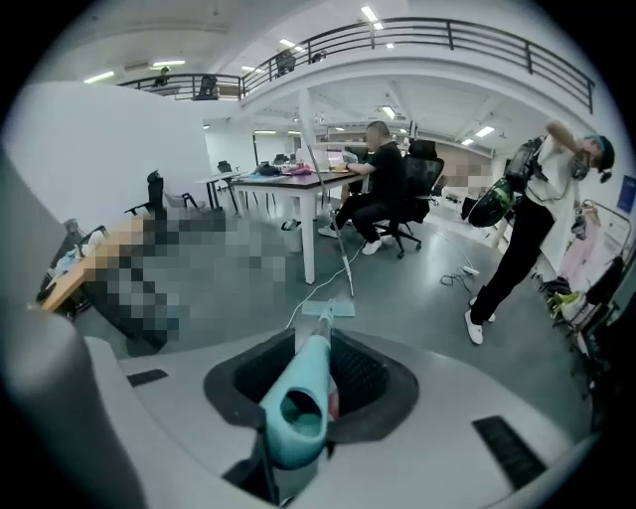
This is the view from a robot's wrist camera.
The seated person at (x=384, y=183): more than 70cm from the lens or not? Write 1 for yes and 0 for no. 1
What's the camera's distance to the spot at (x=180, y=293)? Approx. 97.6cm
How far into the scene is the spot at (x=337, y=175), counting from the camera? Approx. 94.9cm
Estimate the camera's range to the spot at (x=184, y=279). Approx. 110.4cm
